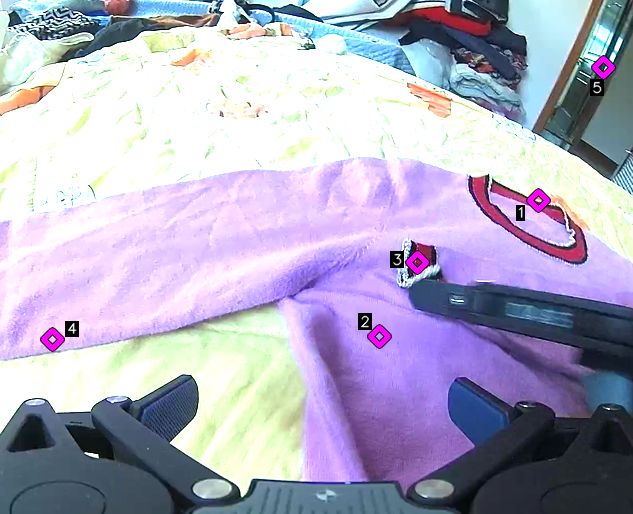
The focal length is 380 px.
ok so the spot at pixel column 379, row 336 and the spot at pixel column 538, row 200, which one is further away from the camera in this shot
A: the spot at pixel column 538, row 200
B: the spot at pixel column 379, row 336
A: the spot at pixel column 538, row 200
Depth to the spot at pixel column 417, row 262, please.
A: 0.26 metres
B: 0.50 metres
A: 0.26 metres
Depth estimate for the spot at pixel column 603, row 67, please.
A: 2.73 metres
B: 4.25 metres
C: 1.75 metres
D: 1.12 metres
A: 2.73 metres
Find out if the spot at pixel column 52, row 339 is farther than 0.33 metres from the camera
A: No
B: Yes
A: No
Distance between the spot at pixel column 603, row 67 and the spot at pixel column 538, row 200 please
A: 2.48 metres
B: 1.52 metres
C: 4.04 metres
C: 4.04 metres
